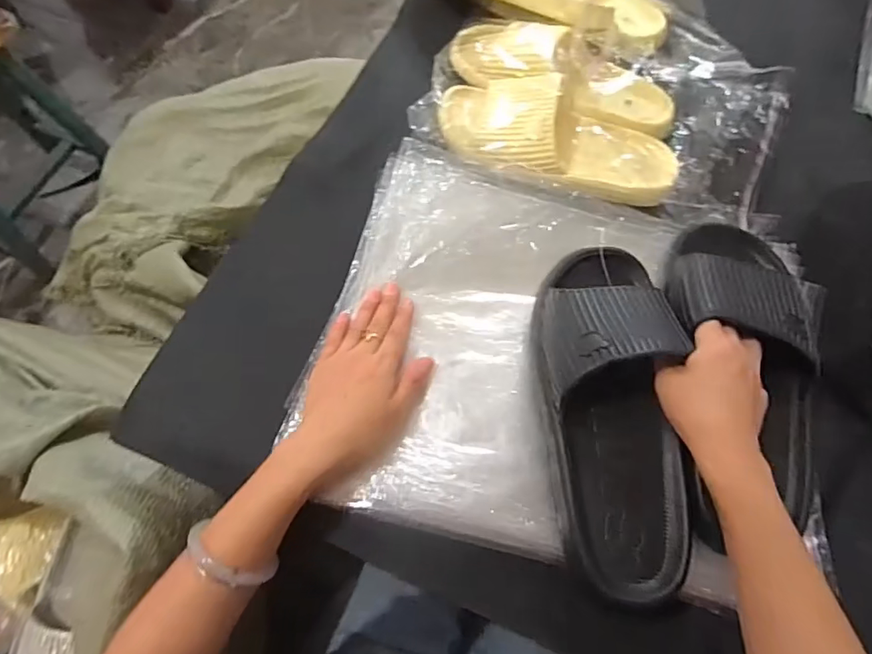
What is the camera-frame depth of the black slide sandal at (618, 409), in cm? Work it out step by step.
Edges: (598, 247), (648, 606)
True span across the line of sight ≈ 28.0 cm
Span in pixels = √((648 - 598)² + (606 - 247)²) = 362 px
Focal length ≈ 520 px
Distance = focal length · true span / span in pixels = 520 · 28.0 / 362 = 40.2 cm
